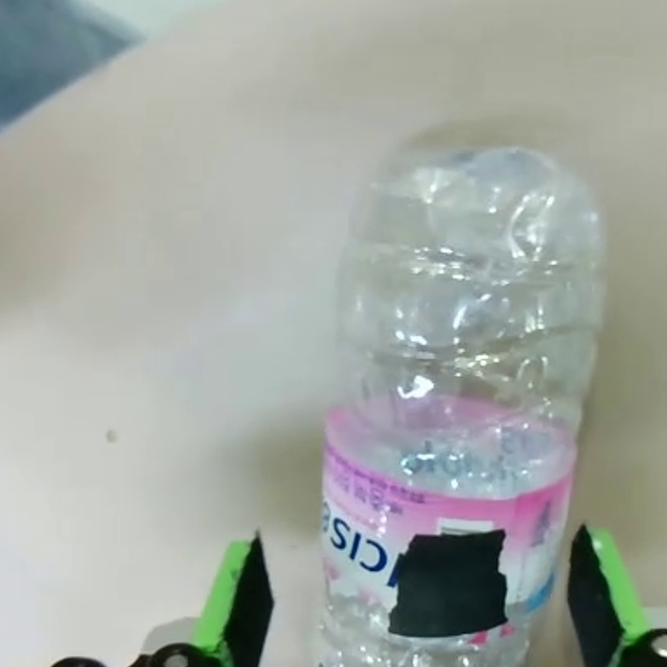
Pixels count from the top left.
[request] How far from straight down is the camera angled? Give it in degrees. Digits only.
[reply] 15
